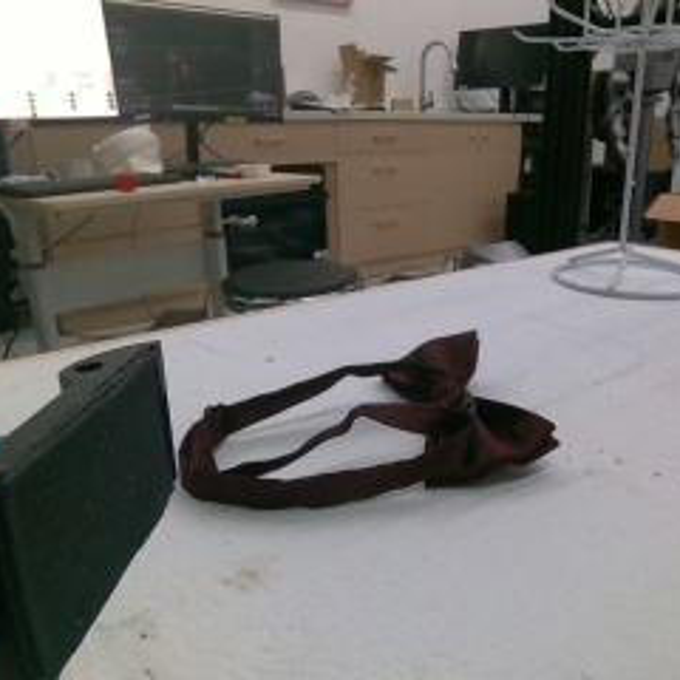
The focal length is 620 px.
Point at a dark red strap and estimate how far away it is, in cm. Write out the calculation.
Position in the image: (483, 432)
Opposite edges: (186, 489), (488, 400)
Apparent size = sqrt((488 - 186)**2 + (489 - 400)**2) = 315 px
True size ~ 13.0 cm
Distance from the camera = focal length * true size / apparent size = 620 * 13.0 / 315 = 25.6 cm
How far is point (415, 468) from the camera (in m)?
0.25
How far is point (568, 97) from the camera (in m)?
1.97
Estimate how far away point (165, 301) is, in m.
2.44
